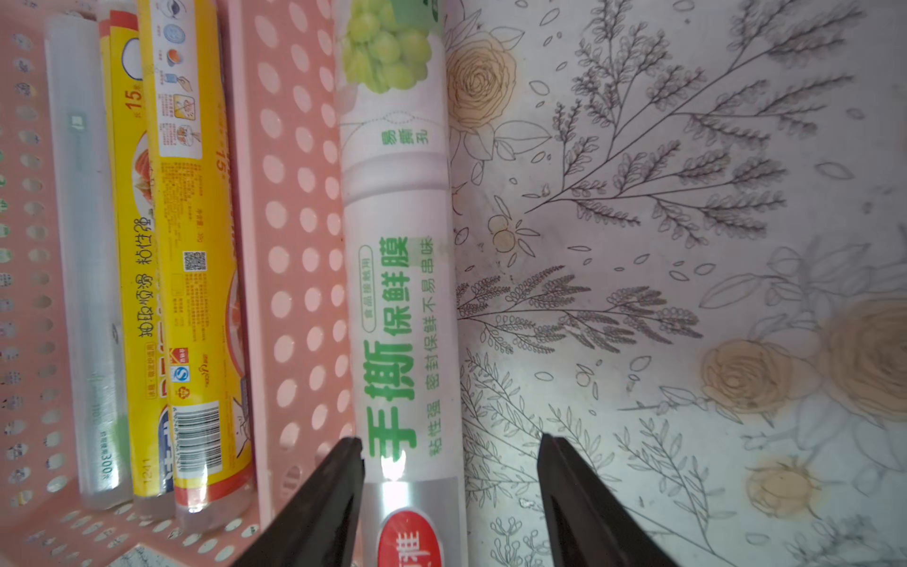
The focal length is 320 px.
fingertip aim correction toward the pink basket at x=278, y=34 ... Left by 6 centimeters; up by 11 centimeters.
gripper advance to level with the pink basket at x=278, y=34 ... 8 centimeters.
